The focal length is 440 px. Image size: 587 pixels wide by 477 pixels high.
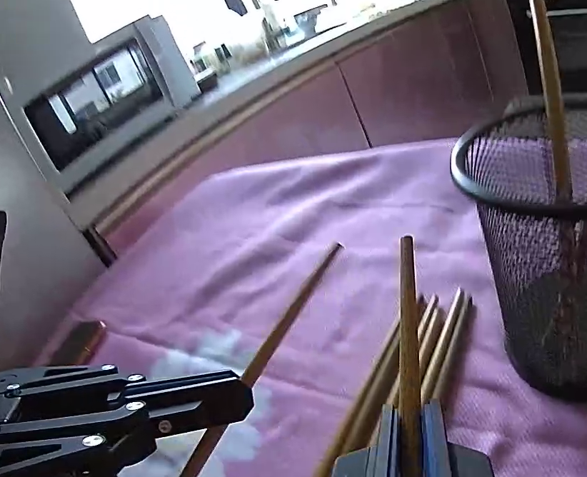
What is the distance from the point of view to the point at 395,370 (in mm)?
198

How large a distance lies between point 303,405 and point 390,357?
0.050 metres

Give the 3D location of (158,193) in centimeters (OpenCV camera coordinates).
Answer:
(-23.5, -8.2, 72.8)

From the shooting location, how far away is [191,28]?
4.989 ft

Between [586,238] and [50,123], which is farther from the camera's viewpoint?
[50,123]

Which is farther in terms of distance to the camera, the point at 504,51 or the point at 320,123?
the point at 504,51

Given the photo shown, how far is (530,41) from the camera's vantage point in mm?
1820

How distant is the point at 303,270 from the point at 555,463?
8.49 inches

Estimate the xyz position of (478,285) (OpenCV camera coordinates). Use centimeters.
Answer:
(9.8, 2.4, 21.7)

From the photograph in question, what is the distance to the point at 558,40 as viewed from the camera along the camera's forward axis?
1.733 metres

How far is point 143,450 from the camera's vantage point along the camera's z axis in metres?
0.135

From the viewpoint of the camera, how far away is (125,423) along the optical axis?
0.440 feet

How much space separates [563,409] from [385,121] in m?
1.165

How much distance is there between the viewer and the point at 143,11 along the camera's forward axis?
53.75 inches

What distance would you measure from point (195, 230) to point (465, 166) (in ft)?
1.239

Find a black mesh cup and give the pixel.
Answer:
(583,258)

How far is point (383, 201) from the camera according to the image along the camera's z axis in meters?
0.336
